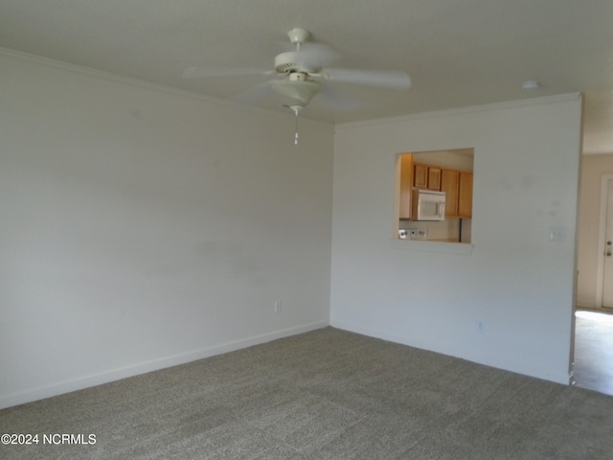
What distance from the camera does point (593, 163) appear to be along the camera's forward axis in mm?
6785

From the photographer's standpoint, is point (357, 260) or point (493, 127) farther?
point (357, 260)

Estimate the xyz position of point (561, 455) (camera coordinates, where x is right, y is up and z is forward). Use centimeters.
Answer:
(150, -133, 264)

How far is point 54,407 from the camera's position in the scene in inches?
121

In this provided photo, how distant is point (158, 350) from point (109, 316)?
1.81 ft

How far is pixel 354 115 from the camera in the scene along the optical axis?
477 cm

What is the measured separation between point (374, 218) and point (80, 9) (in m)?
3.50

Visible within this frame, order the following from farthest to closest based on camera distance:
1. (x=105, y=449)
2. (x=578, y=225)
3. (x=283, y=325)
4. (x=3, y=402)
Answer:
(x=283, y=325) → (x=578, y=225) → (x=3, y=402) → (x=105, y=449)

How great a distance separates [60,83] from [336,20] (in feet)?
7.01

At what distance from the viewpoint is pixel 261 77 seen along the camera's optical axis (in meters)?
3.39

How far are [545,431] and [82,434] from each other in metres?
2.94

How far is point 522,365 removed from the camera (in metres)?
3.97

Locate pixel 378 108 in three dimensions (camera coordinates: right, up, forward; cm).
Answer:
(71, 119, 439)

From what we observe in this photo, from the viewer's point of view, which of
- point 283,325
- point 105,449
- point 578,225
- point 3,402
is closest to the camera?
point 105,449

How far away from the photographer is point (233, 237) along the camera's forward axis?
4383 millimetres

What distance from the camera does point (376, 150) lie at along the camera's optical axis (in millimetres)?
5016

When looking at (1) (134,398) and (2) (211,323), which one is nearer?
(1) (134,398)

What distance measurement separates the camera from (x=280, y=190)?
4805 mm

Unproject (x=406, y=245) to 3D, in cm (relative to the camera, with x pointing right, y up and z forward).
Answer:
(107, -17, 477)

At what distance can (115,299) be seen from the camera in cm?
358

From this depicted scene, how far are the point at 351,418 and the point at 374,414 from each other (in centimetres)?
18

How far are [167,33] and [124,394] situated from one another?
2536 mm

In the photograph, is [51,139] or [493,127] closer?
[51,139]
